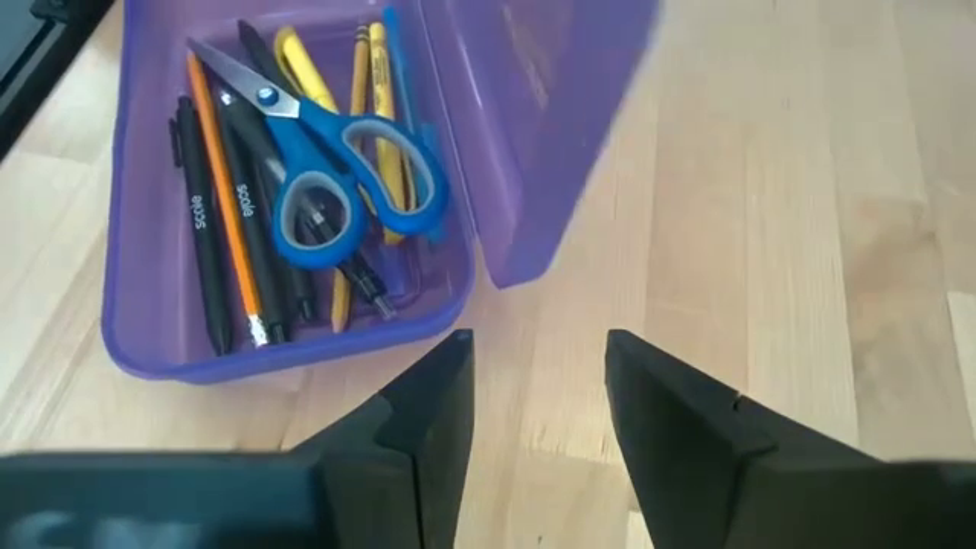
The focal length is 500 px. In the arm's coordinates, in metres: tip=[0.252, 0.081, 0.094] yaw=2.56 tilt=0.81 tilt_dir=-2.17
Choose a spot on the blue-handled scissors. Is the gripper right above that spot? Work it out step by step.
Blue-handled scissors: pixel (330, 168)
Going straight down, the gripper lands at: (508, 426)
Error right in the picture ≈ -0.073 m
Error up in the picture ≈ 0.093 m
Picture right, in the arm's axes = (cos(yaw), sin(yaw)) = (cos(2.56), sin(2.56)) = (-0.836, 0.549)
Picture up, in the arm's axes = (-sin(yaw), cos(yaw)) = (-0.549, -0.836)
Move = error right × picture right + error up × picture up = -0.073 × (-0.836, 0.549) + 0.093 × (-0.549, -0.836) = (0.010, -0.118) m
Target = tip + move = (0.252, 0.081) + (0.010, -0.118) = (0.262, -0.037) m
Length of the move = √(0.010² + (-0.118)²) = 0.118 m
Lined up (within 0.02 m)? 0.118 ≥ 0.02, so no
